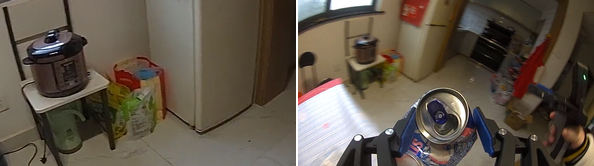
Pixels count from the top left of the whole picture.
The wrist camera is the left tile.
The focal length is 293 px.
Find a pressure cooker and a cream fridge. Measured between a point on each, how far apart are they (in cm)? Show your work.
Pressure cooker: at (58, 65), depth: about 121.1 cm
Cream fridge: at (208, 12), depth: about 130.4 cm
Difference across the image: about 70.6 cm
Depth difference = 130.4 - 121.1 = 9.3 cm
Straight-line distance = sqrt(difference across the image^2 + depth difference^2) = sqrt(70.6^2 + 9.3^2) = 71.2 cm
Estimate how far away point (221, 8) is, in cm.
134.1
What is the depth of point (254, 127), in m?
1.675
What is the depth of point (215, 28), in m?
1.370
